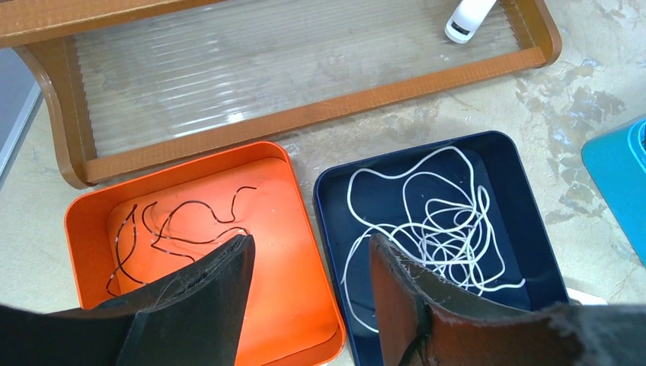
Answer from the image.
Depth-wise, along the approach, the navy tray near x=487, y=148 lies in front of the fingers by 156 mm.
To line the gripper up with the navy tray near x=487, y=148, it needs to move 161 mm to the right.
